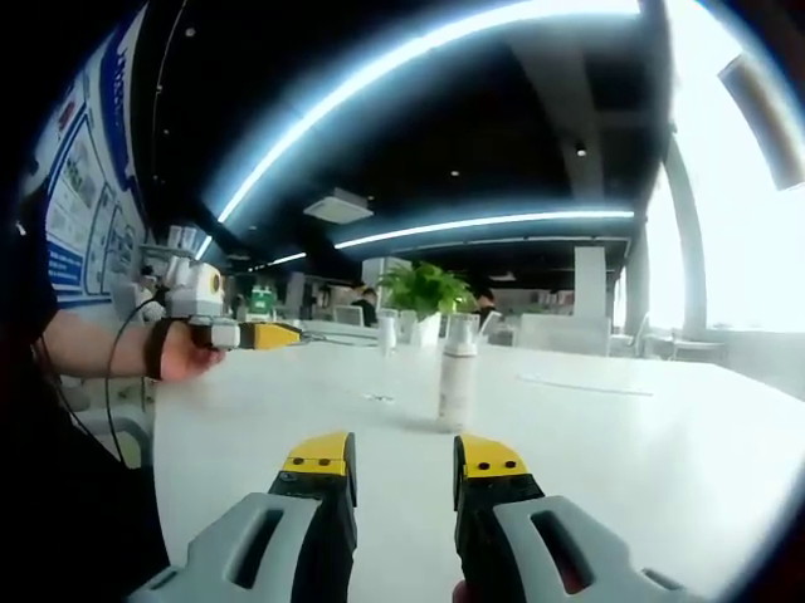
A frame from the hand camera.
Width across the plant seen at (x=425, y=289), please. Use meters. approx. 0.196 metres
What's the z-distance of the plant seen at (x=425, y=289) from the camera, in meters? approx. 0.943 metres
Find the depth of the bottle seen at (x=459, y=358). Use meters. approx. 0.250 metres
